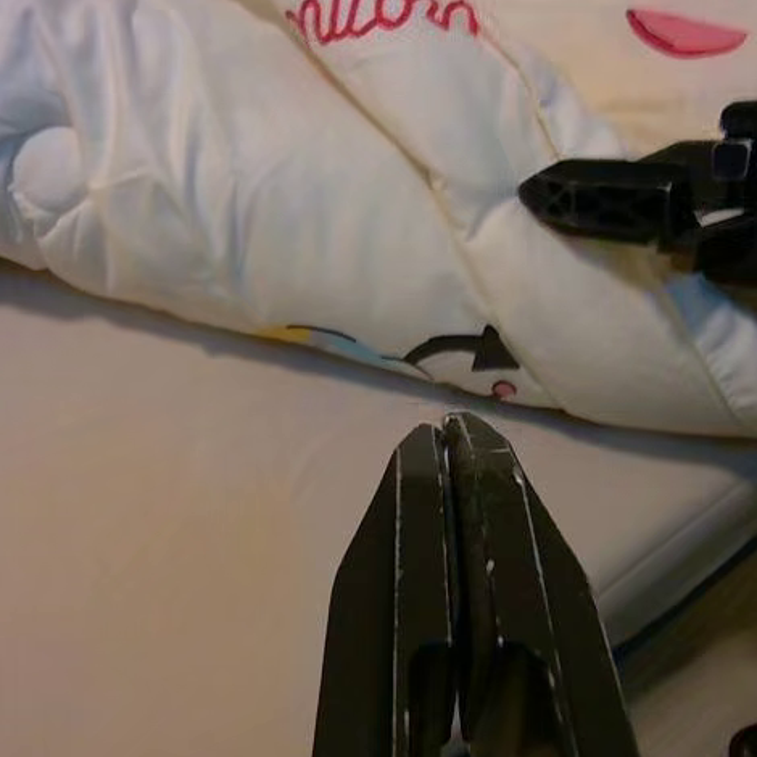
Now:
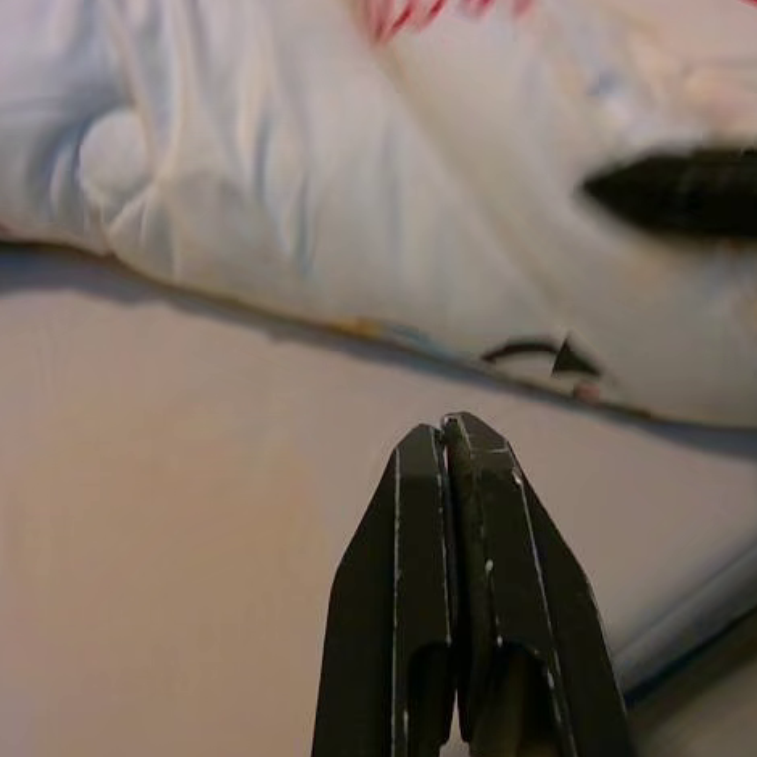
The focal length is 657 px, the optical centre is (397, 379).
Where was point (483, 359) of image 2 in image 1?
[406, 362]
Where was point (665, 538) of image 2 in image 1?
[585, 527]
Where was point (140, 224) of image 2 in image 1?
[74, 237]
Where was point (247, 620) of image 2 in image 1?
[179, 620]
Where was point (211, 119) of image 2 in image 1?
[144, 135]
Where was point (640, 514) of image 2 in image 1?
[560, 505]
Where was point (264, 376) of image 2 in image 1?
[199, 384]
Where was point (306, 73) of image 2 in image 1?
[236, 94]
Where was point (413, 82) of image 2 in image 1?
[336, 103]
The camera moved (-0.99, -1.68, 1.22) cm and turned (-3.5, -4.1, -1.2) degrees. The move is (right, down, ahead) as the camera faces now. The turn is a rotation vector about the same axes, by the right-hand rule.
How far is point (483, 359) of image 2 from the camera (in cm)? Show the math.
Match in image 1: (406, 362)
Lens distortion: small
Without the rotation = (406, 362) rotated by (3.5, 4.1, 1.2) degrees = (454, 322)
Parallax in y = 322 - 359 = -37 px
Pixels from centre = 322 - 379 = -57 px
Depth = (focal length * move down - pixels from centre * move ahead) / parallax = (657 * (-1.68) - (-57) * 1.22) / (-37) = (-1103.76 - (-69.54)) / (-37) = -1034.22 / (-37) = 28.0 cm
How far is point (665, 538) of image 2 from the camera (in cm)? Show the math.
Match in image 1: (585, 527)
Lens distortion: small
Without the rotation = (585, 527) rotated by (3.5, 4.1, 1.2) degrees = (632, 493)
Parallax in y = 493 - 538 = -45 px
Pixels from centre = 493 - 379 = 114 px
Depth = (focal length * move down - pixels from centre * move ahead) / parallax = (657 * (-1.68) - 114 * 1.22) / (-45) = (-1103.76 - 139.08) / (-45) = -1242.84 / (-45) = 27.6 cm
